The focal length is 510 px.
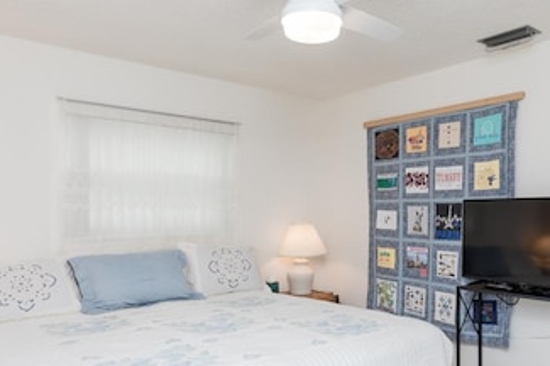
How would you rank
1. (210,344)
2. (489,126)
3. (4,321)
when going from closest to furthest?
(210,344), (4,321), (489,126)

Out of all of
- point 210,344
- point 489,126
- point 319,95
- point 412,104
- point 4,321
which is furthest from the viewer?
point 319,95

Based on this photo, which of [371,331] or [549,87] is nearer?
[371,331]

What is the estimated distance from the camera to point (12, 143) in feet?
11.7

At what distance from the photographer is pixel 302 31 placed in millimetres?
2259

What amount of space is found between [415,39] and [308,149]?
1909mm

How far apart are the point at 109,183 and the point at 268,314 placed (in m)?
1.60

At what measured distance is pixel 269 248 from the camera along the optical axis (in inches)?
185

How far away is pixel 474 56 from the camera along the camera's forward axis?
364cm

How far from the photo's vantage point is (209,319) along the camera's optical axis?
2.96m

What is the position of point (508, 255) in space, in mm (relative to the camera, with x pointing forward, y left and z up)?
(3118, -1499, -460)

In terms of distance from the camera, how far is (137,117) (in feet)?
13.3

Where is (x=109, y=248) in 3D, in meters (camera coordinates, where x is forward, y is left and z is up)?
(3.85, 1.18, -0.48)

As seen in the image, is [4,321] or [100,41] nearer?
[4,321]

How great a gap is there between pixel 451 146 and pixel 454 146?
30 millimetres

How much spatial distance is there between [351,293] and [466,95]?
6.64 ft

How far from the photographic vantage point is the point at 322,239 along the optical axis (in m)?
4.91

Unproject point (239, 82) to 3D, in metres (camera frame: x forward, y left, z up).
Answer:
(4.54, 0.28, 0.84)

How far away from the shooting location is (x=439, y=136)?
12.8 ft

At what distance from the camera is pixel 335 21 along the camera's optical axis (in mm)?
2188

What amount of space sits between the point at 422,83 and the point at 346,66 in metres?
0.65

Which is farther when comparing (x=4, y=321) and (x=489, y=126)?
(x=489, y=126)

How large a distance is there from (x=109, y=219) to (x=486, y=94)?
286 cm
